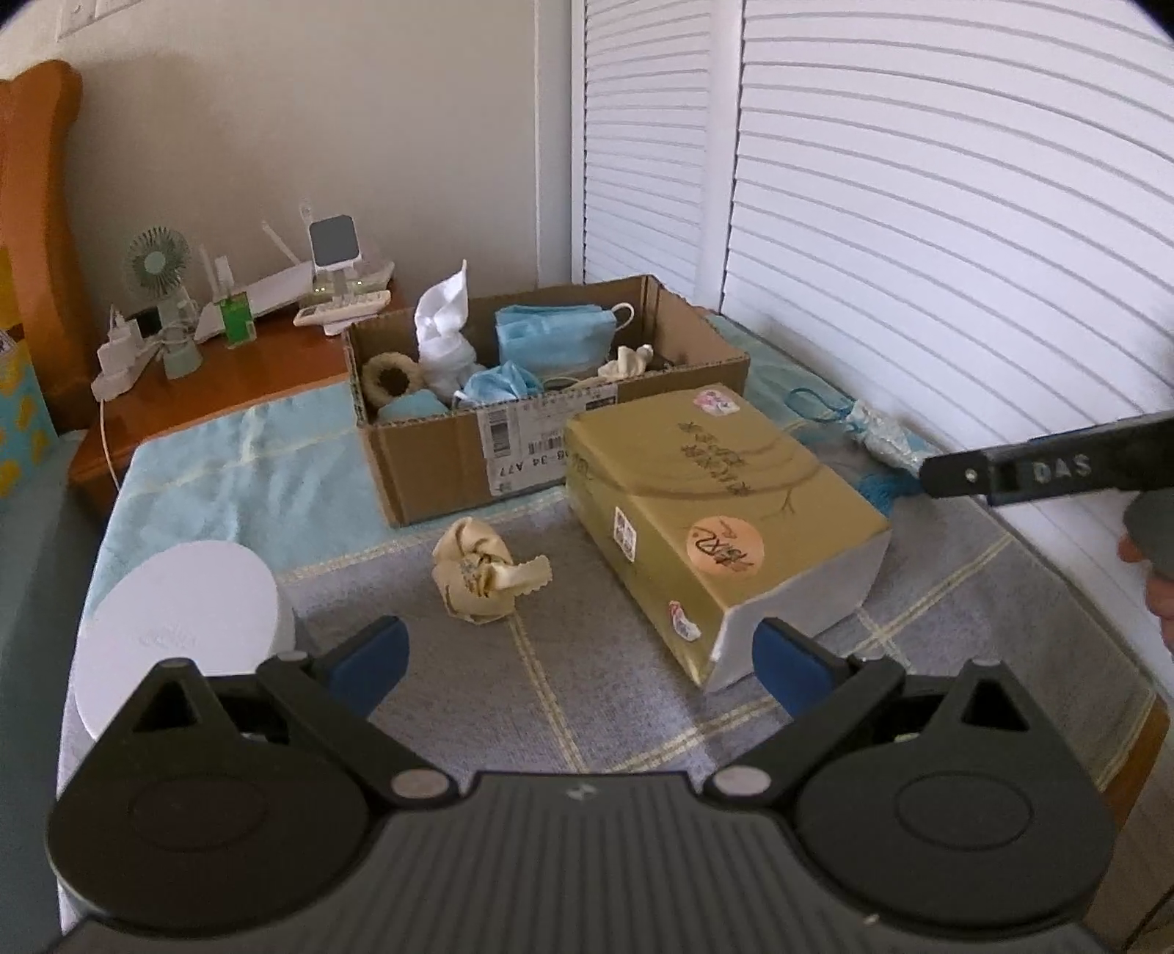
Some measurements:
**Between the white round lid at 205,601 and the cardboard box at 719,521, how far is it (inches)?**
8 inches.

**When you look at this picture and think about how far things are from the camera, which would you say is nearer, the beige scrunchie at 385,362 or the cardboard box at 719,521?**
The cardboard box.

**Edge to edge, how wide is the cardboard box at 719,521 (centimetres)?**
11 centimetres.

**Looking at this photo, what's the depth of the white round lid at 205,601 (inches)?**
6 inches.

